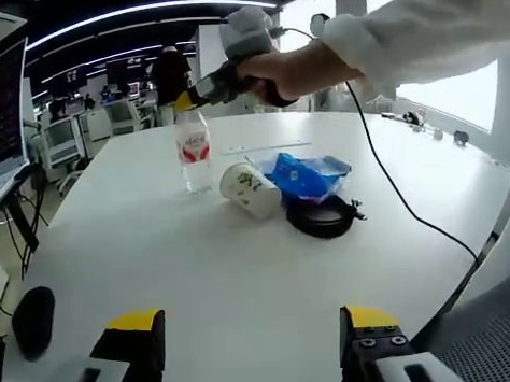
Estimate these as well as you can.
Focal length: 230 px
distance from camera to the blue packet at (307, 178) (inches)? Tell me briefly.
The camera is 15.1 inches from the blue packet at (307, 178).
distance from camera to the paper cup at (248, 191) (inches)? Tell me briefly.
The camera is 13.0 inches from the paper cup at (248, 191).
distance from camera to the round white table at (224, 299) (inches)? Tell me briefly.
The camera is 8.9 inches from the round white table at (224, 299).
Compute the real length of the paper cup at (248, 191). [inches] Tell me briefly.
Estimated 4.1 inches.
